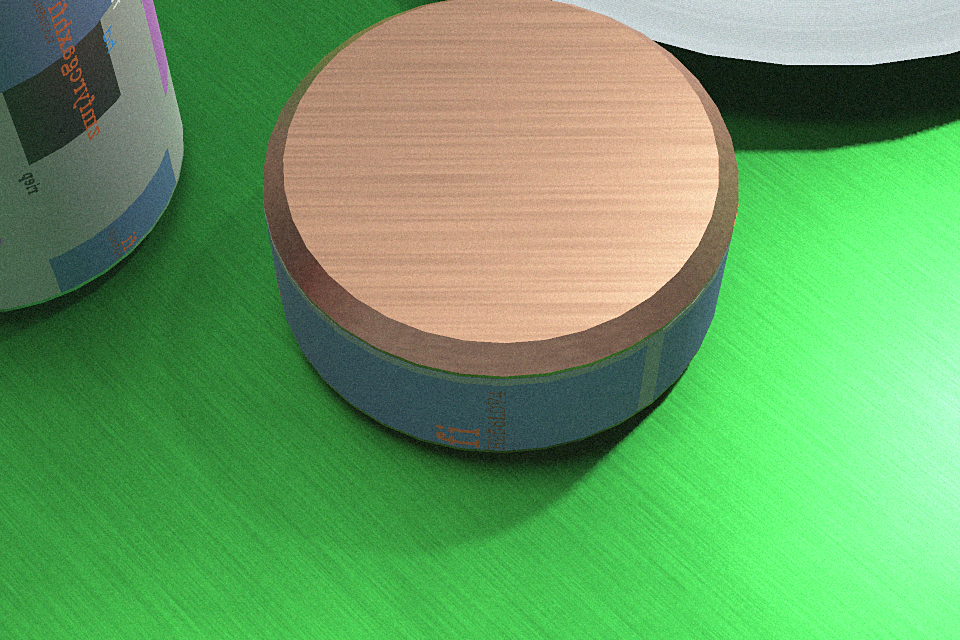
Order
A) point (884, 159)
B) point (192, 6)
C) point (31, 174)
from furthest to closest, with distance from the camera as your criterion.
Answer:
1. point (192, 6)
2. point (884, 159)
3. point (31, 174)

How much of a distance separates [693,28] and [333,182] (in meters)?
0.088

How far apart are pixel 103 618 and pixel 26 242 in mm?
69

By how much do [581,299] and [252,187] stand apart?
87 mm

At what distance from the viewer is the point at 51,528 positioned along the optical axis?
0.966 ft

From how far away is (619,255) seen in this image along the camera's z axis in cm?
28.3

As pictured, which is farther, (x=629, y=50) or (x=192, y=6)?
(x=192, y=6)

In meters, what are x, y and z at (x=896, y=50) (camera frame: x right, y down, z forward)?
(0.083, -0.053, 0.330)

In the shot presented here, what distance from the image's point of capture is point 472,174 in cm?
29.2

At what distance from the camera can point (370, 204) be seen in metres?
0.289

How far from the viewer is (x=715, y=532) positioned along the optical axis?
11.58 inches

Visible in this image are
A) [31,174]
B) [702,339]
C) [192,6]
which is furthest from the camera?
[192,6]

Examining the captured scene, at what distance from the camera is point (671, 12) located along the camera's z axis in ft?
1.113

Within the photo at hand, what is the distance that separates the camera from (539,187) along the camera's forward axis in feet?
0.954

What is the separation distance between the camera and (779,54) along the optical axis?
329mm

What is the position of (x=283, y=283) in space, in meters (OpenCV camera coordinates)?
(-0.035, -0.007, 0.297)

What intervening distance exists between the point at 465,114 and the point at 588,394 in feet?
0.183

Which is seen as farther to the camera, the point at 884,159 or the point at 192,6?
the point at 192,6

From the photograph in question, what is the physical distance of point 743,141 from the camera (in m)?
0.341

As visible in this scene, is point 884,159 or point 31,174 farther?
point 884,159

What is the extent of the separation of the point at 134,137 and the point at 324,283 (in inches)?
1.97

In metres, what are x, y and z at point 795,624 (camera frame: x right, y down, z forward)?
(0.054, 0.052, 0.285)

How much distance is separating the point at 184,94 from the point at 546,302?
110 millimetres
